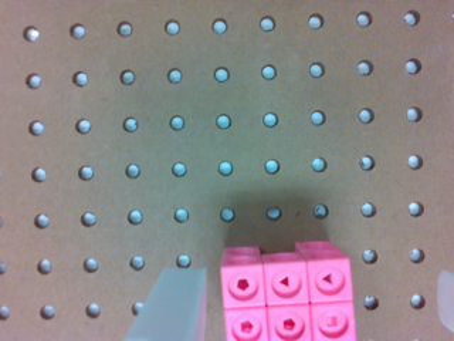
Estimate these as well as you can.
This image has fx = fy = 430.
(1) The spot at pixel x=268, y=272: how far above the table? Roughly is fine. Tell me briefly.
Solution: Measured up from the table, the spot at pixel x=268, y=272 is at 0.04 m.
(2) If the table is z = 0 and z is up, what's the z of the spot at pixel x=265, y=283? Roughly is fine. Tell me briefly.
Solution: The spot at pixel x=265, y=283 is 0.04 m above the table.
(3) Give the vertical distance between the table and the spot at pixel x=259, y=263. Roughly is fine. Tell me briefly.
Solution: The spot at pixel x=259, y=263 is 0.04 m above the table.
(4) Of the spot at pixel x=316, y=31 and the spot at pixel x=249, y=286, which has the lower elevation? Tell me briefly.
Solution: The one that's lower is the spot at pixel x=316, y=31.
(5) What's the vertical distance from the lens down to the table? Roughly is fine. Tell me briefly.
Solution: The lens's height over the table is 0.23 m.
